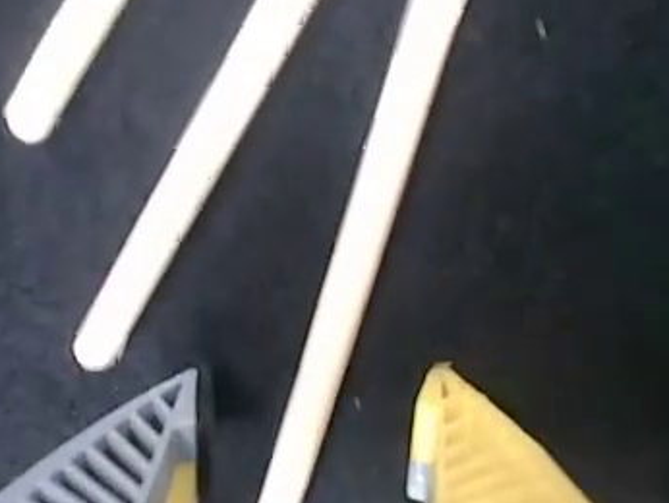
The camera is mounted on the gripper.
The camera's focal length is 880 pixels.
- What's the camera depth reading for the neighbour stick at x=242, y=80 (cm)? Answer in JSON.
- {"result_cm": 11.5}
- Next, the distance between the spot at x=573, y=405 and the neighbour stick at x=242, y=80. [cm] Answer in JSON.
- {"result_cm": 6.3}
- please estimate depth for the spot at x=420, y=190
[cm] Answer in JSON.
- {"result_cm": 11.8}
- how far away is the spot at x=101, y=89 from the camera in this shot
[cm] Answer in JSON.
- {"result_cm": 11.5}
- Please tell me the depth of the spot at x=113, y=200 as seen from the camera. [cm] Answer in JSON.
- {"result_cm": 11.8}
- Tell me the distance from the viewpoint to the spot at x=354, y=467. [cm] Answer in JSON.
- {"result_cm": 12.9}
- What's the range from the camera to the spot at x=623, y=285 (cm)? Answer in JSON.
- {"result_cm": 12.0}
